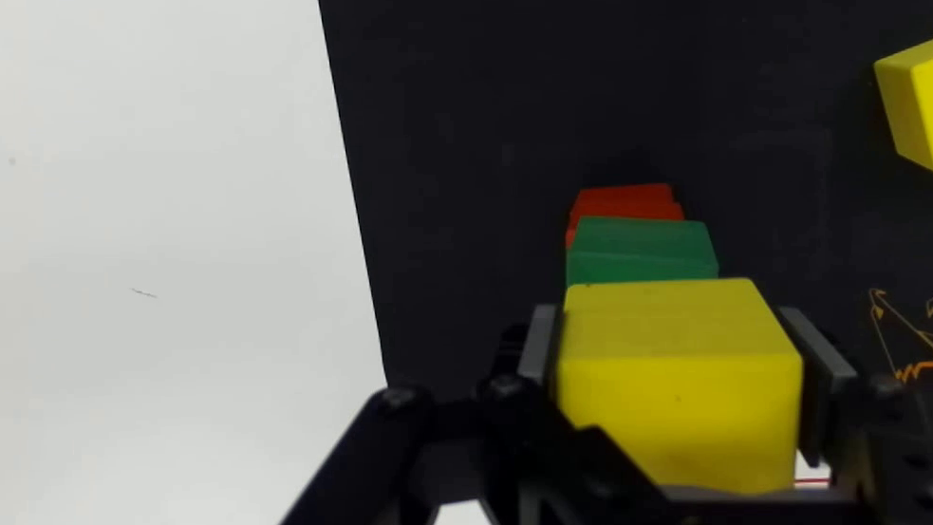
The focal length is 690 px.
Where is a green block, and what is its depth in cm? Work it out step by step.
Position in the image: (626, 249)
Opposite edges: (569, 252), (711, 244)
Apparent size = √((711 - 569)² + (252 - 244)²) = 142 px
Physical size ≈ 5.0 cm
Distance = focal length × physical size / apparent size = 690 × 5.0 / 142 = 24.3 cm
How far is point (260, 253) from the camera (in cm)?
43.8
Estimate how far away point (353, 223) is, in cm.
42.1
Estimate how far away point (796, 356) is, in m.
0.137
